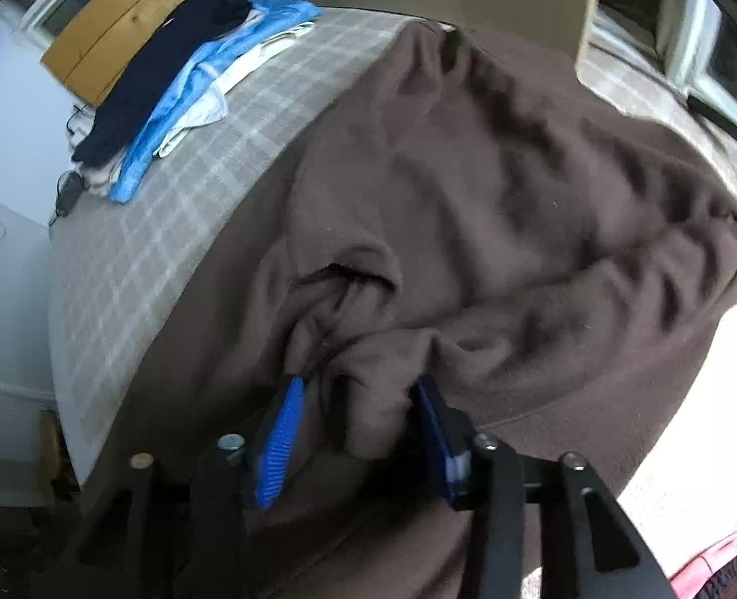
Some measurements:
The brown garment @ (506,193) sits 14cm from the camera.
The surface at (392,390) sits 11cm from the camera.
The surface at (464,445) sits 8cm from the camera.
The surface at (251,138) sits 23cm from the camera.
